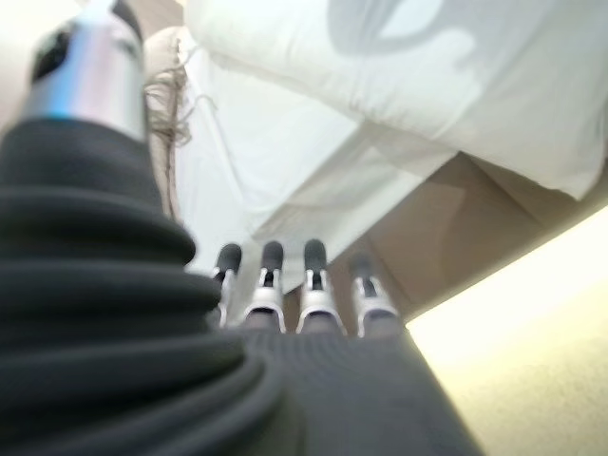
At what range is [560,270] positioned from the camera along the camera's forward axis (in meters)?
0.438

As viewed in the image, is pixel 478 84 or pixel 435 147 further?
pixel 435 147

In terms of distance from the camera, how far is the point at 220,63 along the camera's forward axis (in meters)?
0.861

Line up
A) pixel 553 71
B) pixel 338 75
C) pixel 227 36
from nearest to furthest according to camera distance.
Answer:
pixel 553 71
pixel 338 75
pixel 227 36

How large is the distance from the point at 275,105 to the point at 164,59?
3.375 ft

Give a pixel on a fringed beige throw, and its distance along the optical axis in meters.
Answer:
(166, 95), 1.078 meters

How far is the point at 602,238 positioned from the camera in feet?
1.346

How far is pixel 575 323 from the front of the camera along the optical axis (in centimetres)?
43.2

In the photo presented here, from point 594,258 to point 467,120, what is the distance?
0.346m

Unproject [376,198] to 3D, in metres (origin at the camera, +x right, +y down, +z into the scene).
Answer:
(0.175, -0.059, 0.500)

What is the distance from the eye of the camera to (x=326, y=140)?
1.469 feet

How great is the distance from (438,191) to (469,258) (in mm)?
119

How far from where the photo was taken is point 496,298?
1.558 feet

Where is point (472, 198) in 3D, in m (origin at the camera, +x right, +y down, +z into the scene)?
(0.308, -0.053, 0.447)

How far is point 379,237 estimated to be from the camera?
518mm

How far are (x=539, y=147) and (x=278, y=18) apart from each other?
0.404m

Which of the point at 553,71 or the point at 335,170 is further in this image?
the point at 335,170

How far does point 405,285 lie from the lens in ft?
1.547
